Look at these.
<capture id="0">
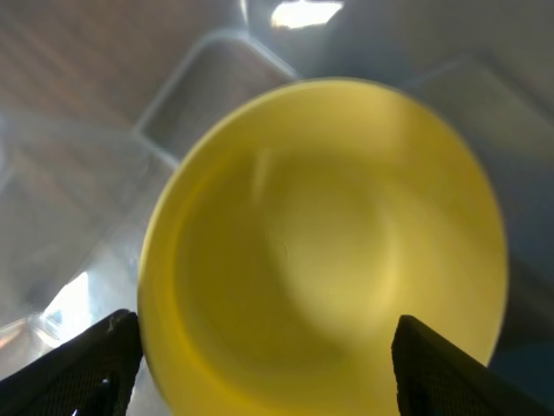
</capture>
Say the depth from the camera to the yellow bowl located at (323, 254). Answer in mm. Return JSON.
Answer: {"estimate_mm": 148}
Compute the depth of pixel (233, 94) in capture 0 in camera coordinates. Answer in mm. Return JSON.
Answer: {"estimate_mm": 181}
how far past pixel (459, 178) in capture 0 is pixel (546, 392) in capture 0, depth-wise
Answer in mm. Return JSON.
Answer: {"estimate_mm": 76}
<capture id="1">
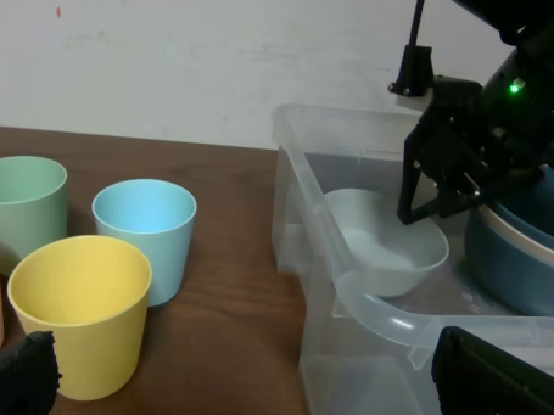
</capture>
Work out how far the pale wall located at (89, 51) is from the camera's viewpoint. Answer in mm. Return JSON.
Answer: {"estimate_mm": 519}
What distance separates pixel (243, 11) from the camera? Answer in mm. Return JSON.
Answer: {"estimate_mm": 515}
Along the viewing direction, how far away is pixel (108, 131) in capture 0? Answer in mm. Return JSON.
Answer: {"estimate_mm": 180}
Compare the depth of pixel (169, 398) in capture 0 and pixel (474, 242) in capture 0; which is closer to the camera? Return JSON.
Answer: {"estimate": "pixel (169, 398) in capture 0"}
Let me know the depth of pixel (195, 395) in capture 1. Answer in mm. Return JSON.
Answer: {"estimate_mm": 259}
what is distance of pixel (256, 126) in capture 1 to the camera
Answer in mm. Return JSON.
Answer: {"estimate_mm": 600}
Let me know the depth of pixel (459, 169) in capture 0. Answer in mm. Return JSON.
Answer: {"estimate_mm": 129}
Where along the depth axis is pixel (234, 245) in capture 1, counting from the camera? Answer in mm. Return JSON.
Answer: {"estimate_mm": 406}
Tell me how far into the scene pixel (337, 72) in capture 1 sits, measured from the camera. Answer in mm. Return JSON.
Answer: {"estimate_mm": 568}
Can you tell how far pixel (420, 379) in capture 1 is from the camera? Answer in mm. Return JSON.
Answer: {"estimate_mm": 183}
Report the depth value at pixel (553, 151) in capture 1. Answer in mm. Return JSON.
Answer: {"estimate_mm": 288}
